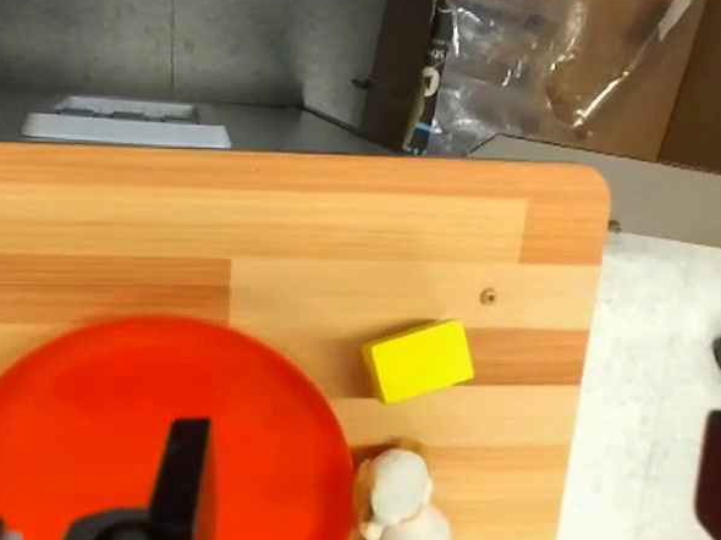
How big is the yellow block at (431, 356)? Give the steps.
Real size ~ 4.8 cm
Opposite edges: (369, 376), (468, 345)
Size in the image = sqrt((468 - 369)**2 + (376 - 345)**2) = 104 px
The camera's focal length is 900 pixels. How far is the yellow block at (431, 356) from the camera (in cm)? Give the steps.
Depth = focal length * real size / size in the image = 900 * 4.8 / 104 = 41.5 cm
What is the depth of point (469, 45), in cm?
90.9
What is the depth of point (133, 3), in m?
0.879
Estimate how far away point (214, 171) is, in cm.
38.7
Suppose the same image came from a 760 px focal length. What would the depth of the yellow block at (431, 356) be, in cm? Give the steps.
Depth = focal length * real size / size in the image = 760 * 4.8 / 104 = 35.1 cm
